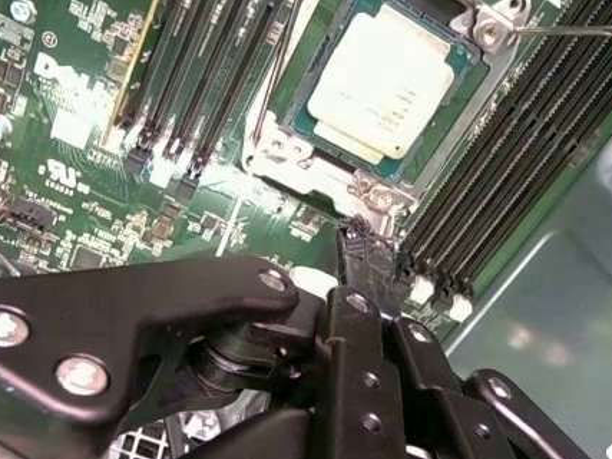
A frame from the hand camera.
how wide the small flat square cpu located at (396, 85) is?
Maybe 4.3 centimeters.
Based on this photo, what's the distance between the long black memory strips located at (528, 118) and the small flat square cpu located at (396, 85)?
Approximately 5.4 centimeters.
